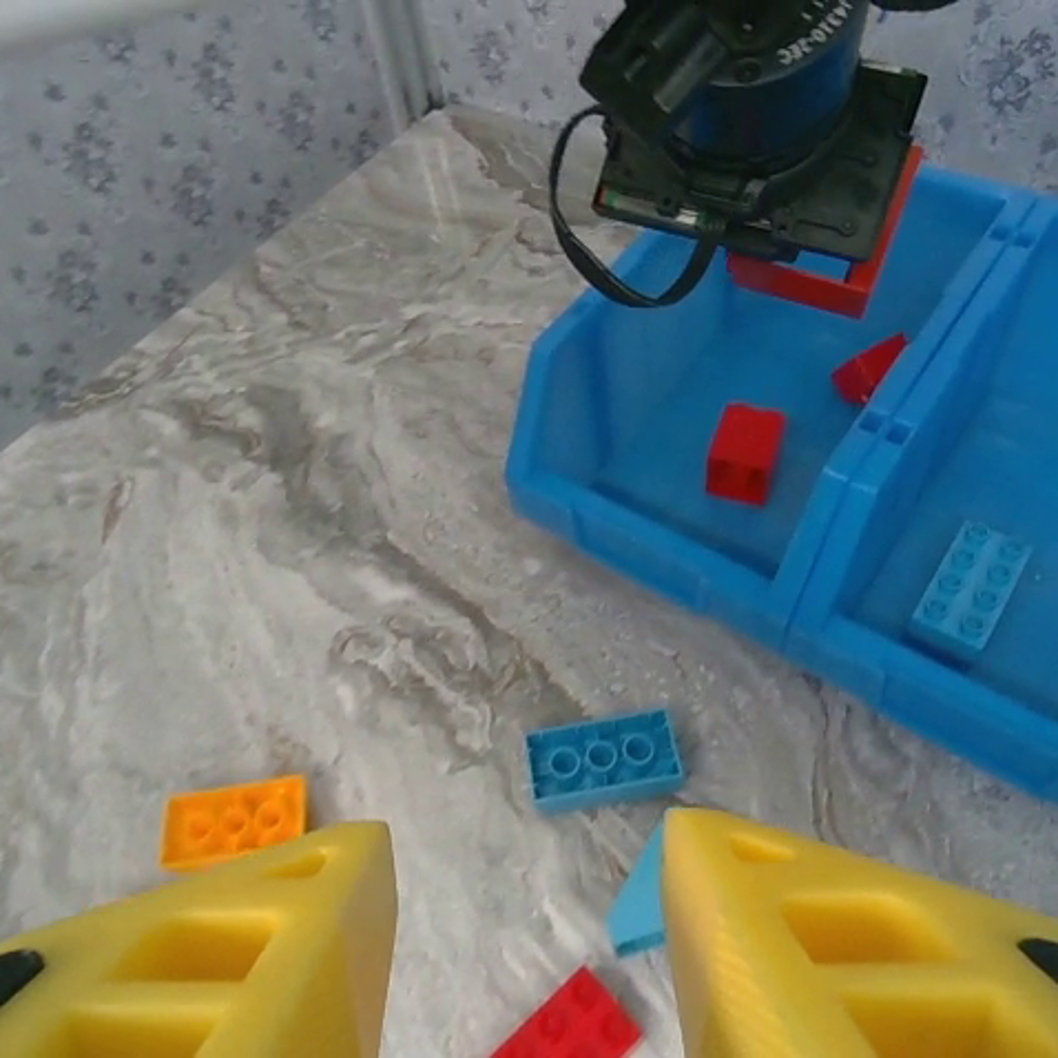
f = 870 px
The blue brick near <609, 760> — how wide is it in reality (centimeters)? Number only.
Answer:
3.4
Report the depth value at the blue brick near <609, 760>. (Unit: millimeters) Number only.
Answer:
376
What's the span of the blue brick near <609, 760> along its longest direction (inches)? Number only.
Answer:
2.5
